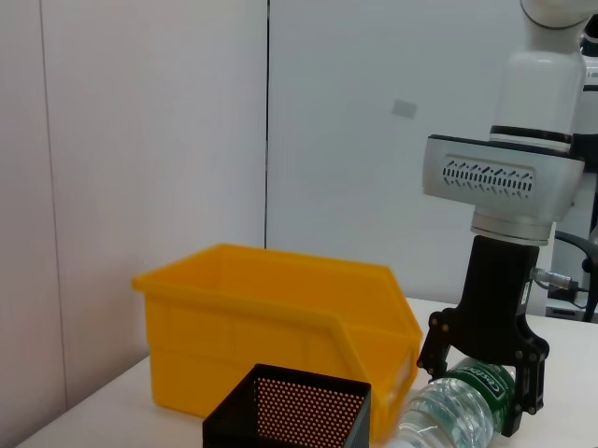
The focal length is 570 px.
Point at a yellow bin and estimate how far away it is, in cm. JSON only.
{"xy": [229, 308], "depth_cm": 43.7}
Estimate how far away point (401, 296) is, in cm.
51.6
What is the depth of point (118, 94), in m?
0.540
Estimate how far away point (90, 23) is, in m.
0.498
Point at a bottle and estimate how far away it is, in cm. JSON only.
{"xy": [460, 411], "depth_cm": 38.7}
